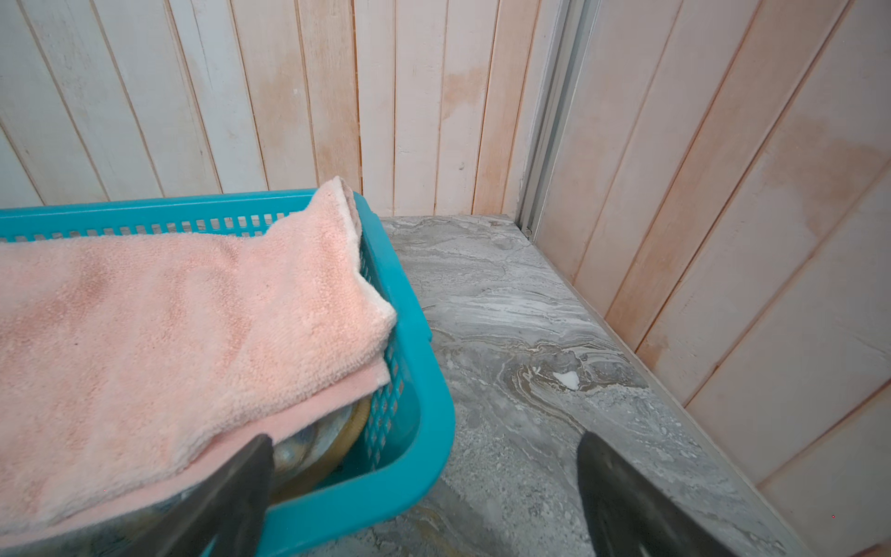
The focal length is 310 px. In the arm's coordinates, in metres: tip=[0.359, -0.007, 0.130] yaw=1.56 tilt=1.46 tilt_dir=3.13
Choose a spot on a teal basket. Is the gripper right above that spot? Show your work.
Teal basket: pixel (394, 463)
Spot straight below the gripper: (418, 484)
Error right in the image ≈ -0.009 m
Error up in the image ≈ 0.006 m
Image right, in the arm's axes = (cos(yaw), sin(yaw)) = (cos(1.56), sin(1.56)) = (0.011, 1.000)
Image up, in the arm's axes = (-sin(yaw), cos(yaw)) = (-1.000, 0.011)
Move = error right × image right + error up × image up = -0.009 × (0.011, 1.000) + 0.006 × (-1.000, 0.011) = (-0.006, -0.009) m
Target = tip + move = (0.359, -0.007) + (-0.006, -0.009) = (0.353, -0.016) m
Length of the move = √((-0.006)² + (-0.009)²) = 0.011 m
Lined up (within 0.02 m)? 0.011 < 0.02, so yes
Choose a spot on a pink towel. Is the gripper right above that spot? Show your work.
Pink towel: pixel (168, 337)
Spot straight below the gripper: (418, 484)
Error right in the image ≈ -0.161 m
Error up in the image ≈ 0.096 m
Image right, in the arm's axes = (cos(yaw), sin(yaw)) = (cos(1.56), sin(1.56)) = (0.011, 1.000)
Image up, in the arm's axes = (-sin(yaw), cos(yaw)) = (-1.000, 0.011)
Move = error right × image right + error up × image up = -0.161 × (0.011, 1.000) + 0.096 × (-1.000, 0.011) = (-0.098, -0.160) m
Target = tip + move = (0.359, -0.007) + (-0.098, -0.160) = (0.261, -0.167) m
Length of the move = √((-0.098)² + (-0.160)²) = 0.188 m
Lined up (within 0.02 m)? 0.188 ≥ 0.02, so no
